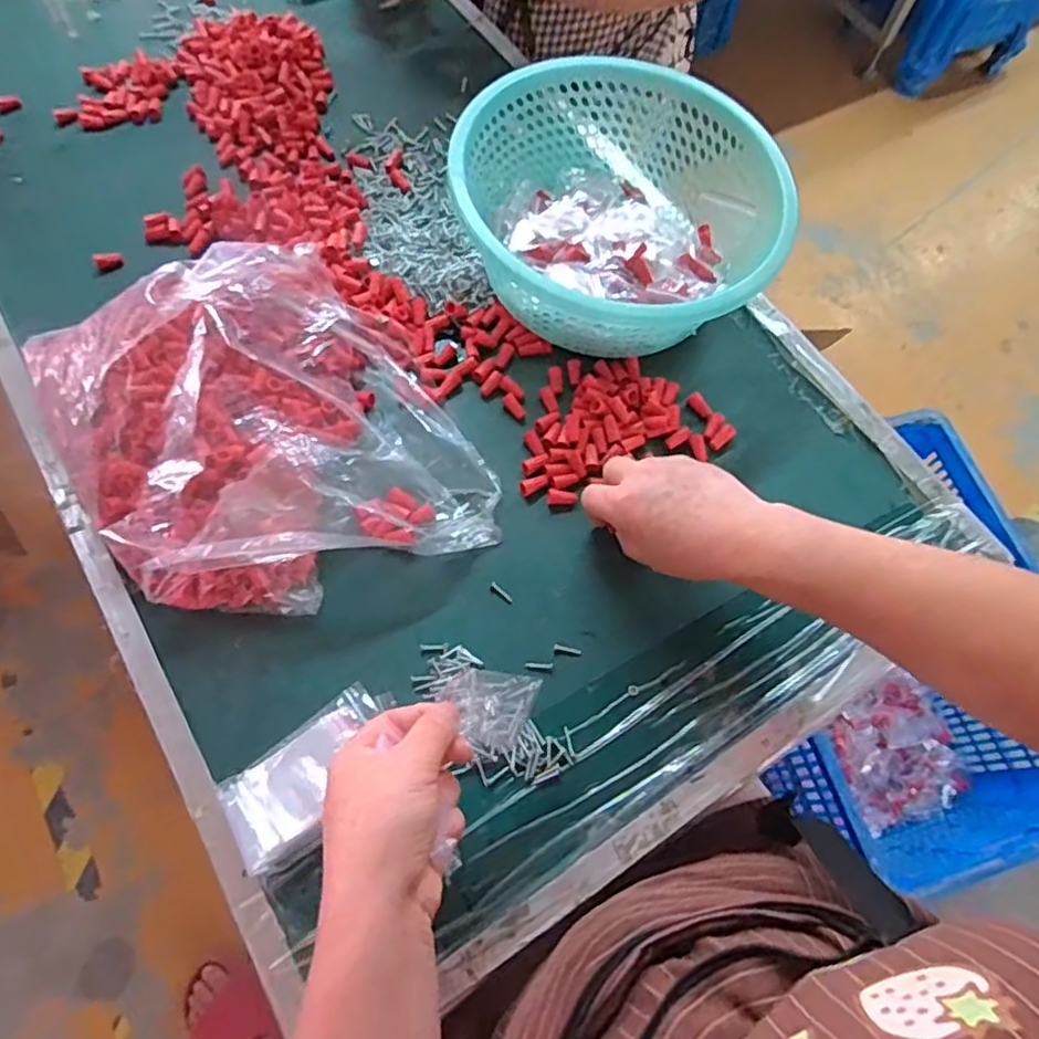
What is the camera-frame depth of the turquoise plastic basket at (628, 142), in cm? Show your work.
Edges: (451, 198), (798, 198)
Physical size across the view ≈ 29.6 cm
Size in the image = 798 − 451 = 347 px
Focal length ≈ 680 px
Depth = focal length × physical size ÷ size in the image = 680 × 29.6 ÷ 347 = 58.0 cm
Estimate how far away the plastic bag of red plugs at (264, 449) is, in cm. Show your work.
Edges: (145, 276), (313, 614)
Physical size across the view ≈ 28.0 cm
Size in the image = √((313 − 145)² + (614 − 276)²) = 377 px
Depth = focal length × physical size ÷ size in the image = 680 × 28.0 ÷ 377 = 50.5 cm
